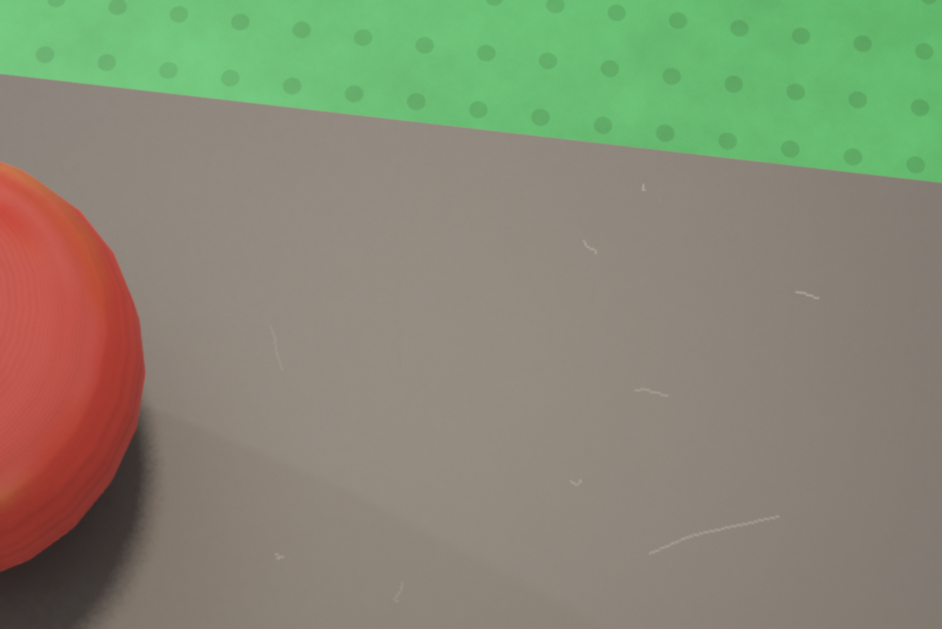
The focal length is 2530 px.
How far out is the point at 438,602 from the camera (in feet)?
1.596

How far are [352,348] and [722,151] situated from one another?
1.283m

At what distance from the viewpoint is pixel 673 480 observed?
49.6 centimetres

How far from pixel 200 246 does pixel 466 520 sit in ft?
0.256

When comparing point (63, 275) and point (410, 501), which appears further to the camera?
point (410, 501)

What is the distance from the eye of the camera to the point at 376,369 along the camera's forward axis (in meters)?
0.502

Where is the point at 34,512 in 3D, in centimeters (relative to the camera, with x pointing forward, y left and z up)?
(44.2, 7.6, -3.4)

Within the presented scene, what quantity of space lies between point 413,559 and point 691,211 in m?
0.092

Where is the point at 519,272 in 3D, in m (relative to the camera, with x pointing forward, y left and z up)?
(0.509, -0.010, 0.008)

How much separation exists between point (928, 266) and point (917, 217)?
0.011 metres

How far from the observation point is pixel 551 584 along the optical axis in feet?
1.602

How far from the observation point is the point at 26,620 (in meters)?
0.484

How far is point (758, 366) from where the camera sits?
0.504 m

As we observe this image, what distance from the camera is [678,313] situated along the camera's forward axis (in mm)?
507

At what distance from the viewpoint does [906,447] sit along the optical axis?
49.9cm

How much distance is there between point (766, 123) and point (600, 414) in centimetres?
129.5

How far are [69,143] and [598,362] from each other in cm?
11.7

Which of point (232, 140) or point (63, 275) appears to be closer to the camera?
point (63, 275)

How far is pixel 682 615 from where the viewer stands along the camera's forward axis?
48.7 centimetres

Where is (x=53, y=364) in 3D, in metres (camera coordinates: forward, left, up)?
(0.434, 0.072, -0.009)

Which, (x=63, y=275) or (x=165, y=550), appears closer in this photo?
(x=63, y=275)
